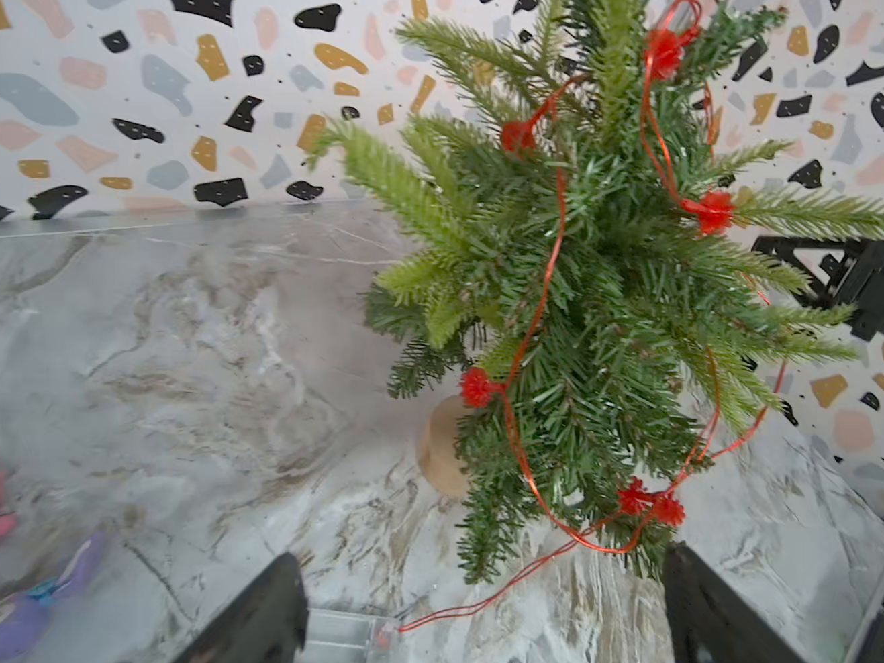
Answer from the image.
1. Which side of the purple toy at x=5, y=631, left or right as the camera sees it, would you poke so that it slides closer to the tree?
Left.
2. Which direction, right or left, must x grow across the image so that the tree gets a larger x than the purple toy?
Right.
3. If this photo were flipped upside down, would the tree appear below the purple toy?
Yes.
